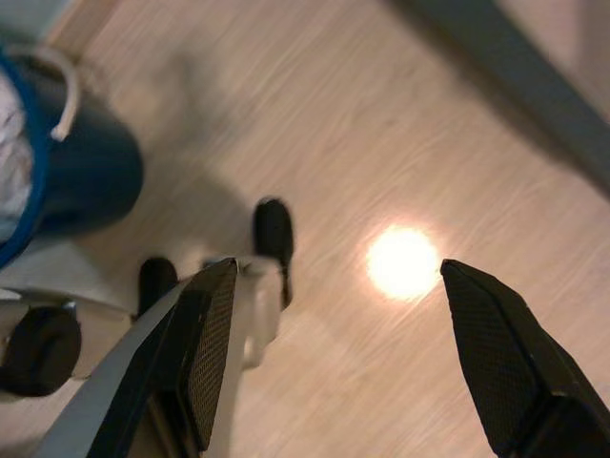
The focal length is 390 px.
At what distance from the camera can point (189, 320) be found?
0.260ft

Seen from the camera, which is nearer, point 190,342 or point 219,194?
point 190,342

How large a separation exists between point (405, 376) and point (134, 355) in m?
0.665

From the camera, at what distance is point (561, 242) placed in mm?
629

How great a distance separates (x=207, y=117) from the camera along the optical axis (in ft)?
2.206

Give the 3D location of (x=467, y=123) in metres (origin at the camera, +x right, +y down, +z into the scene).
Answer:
(0.270, -0.167, 0.634)

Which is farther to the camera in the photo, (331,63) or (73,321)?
(331,63)

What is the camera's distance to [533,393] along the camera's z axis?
68 mm

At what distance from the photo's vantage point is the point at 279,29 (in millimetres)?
660

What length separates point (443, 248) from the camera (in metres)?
0.641

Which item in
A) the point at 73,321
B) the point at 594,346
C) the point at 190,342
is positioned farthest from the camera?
the point at 594,346

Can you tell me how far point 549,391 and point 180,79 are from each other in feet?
2.364

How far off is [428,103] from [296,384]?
1.740 ft

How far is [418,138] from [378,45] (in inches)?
6.77

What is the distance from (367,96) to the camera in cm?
64.6

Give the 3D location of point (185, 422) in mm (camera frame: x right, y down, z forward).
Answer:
(-22, 36, 70)

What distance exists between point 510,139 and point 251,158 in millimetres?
434

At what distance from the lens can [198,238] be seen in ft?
2.240

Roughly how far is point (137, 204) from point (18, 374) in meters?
0.395

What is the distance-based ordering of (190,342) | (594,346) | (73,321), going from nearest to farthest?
(190,342)
(73,321)
(594,346)

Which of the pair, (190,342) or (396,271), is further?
(396,271)

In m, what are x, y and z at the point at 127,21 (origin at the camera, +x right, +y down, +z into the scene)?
(-0.314, -0.360, 0.678)

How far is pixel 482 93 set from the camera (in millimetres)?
630
